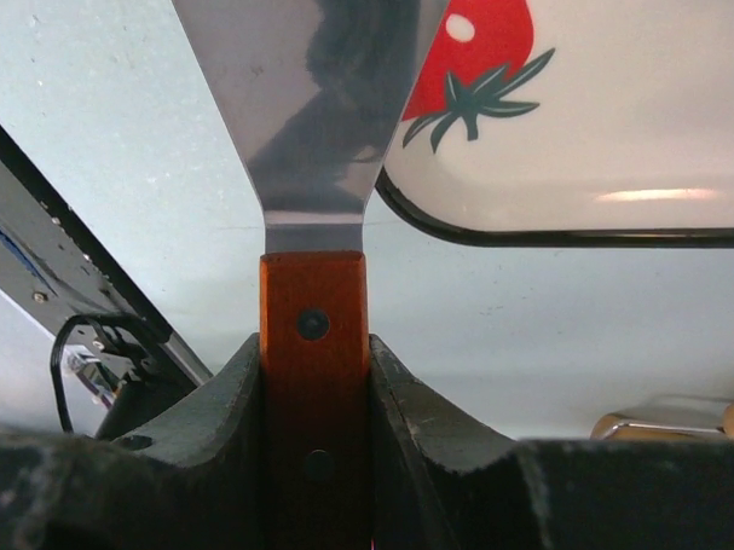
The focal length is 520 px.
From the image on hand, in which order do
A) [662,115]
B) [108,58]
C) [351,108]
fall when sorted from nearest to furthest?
[351,108], [662,115], [108,58]

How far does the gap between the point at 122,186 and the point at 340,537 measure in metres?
0.233

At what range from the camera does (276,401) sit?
0.106 metres

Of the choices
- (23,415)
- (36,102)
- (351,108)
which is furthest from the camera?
(23,415)

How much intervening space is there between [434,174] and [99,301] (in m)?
0.276

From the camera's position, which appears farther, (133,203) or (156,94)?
(133,203)

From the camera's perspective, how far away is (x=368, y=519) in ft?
0.336

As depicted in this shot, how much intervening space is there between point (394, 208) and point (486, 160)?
4.3 cm

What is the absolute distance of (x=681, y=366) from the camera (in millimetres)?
284

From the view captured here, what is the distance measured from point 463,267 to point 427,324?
55 millimetres

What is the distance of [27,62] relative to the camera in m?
0.219

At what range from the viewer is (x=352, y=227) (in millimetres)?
119

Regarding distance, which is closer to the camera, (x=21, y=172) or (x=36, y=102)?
(x=36, y=102)

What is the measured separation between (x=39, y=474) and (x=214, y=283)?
0.984 feet

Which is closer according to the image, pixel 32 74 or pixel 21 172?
pixel 32 74

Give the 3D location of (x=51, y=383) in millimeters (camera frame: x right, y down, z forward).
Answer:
(-339, 117, 526)

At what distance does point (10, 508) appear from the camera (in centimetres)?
3.0

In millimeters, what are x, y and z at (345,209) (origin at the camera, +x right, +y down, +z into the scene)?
(-5, -15, 118)

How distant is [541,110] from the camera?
0.190 metres

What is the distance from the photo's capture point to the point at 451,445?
7.1 cm

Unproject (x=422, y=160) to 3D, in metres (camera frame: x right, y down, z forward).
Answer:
(0.022, -0.047, 0.215)

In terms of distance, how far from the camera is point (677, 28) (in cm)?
16.2

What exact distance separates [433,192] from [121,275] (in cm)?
22.9
